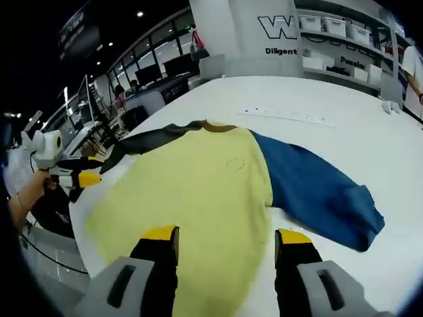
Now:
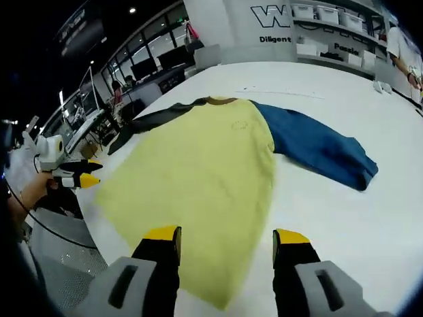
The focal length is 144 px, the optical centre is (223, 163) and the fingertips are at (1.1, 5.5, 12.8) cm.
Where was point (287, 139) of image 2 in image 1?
[287, 189]
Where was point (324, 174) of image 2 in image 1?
[325, 235]
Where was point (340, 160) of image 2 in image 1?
[344, 217]
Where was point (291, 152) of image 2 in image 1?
[291, 206]
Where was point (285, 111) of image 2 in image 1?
[289, 147]
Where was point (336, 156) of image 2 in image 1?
[341, 213]
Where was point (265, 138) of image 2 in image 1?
[263, 187]
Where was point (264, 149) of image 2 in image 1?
[260, 206]
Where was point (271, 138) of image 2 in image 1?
[269, 187]
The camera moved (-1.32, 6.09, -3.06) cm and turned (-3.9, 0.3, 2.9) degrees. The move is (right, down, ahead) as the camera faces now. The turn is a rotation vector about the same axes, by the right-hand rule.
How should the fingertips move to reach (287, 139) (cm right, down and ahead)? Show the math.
In image 1: (287, 189)
Lens distortion: too large to triangulate
Estimated depth ≈ 22.1 cm
Right of the camera ≈ 10.6 cm
Down from the camera ≈ -4.0 cm
Offset = (right, down, depth) - fingertips = (10.6, -4.0, 22.1) - (1.1, 5.5, 12.8) = (9.5, -9.5, 9.3) cm
Would the fingertips close on that exact spot? no
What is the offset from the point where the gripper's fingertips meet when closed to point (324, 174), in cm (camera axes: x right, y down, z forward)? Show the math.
In image 1: (325, 235)
Lens distortion: too large to triangulate
Estimated depth ≈ 17.3 cm
Right of the camera ≈ 14.8 cm
Down from the camera ≈ 1.6 cm
Offset = (right, down, depth) - fingertips = (14.8, 1.6, 17.3) - (1.1, 5.5, 12.8) = (13.7, -3.9, 4.5) cm
Would the fingertips close on that exact spot? no
